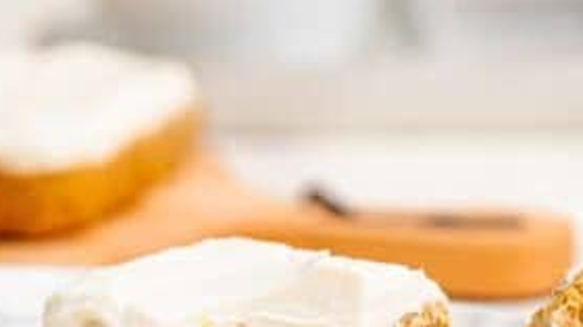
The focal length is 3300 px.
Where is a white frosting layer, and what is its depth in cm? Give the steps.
Location: (240, 305)
Edge pixels: (44, 313), (444, 296)
Size in pixels = √((444 − 44)² + (313 − 296)²) = 400 px
True size ≈ 7.9 cm
Depth = focal length × true size ÷ size in pixels = 3300 × 7.9 ÷ 400 = 65.2 cm
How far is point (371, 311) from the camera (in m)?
0.649
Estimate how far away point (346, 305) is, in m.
0.649
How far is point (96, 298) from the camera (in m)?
0.648
